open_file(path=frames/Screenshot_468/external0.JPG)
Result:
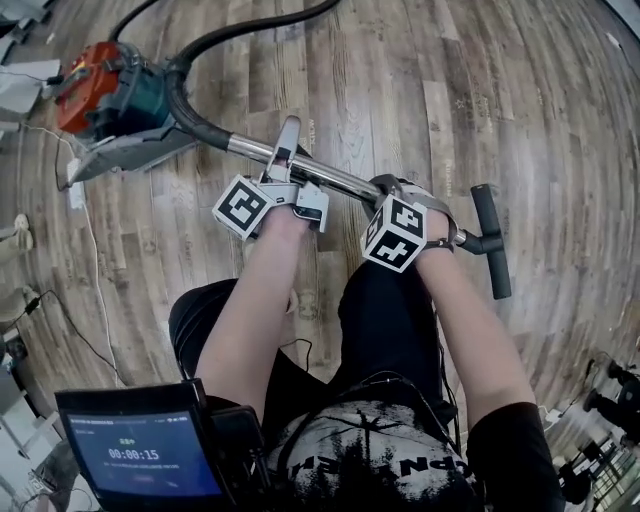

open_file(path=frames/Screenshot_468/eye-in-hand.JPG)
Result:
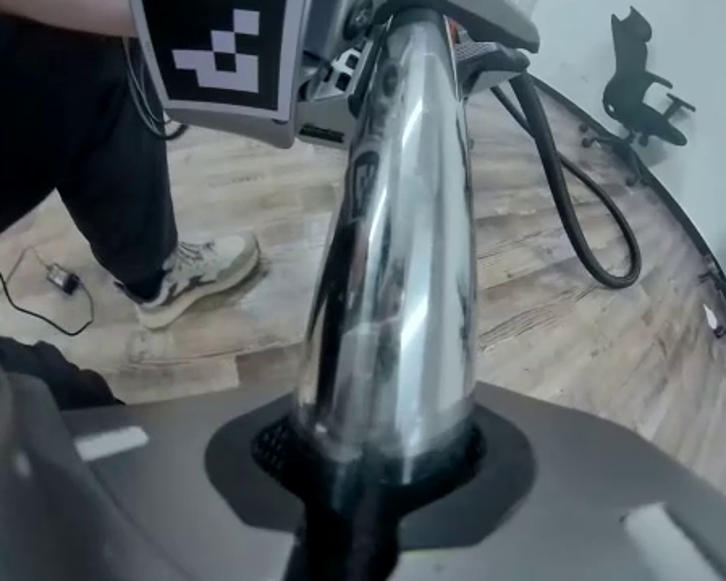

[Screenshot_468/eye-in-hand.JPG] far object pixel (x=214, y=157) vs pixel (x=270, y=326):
pixel (x=214, y=157)
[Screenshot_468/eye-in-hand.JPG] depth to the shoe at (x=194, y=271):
39.2 centimetres
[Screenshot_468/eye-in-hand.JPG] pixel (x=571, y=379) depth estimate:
44.2 centimetres
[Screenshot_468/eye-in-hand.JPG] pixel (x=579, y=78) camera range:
114.3 centimetres
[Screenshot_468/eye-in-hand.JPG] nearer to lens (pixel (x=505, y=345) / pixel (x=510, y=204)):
pixel (x=505, y=345)
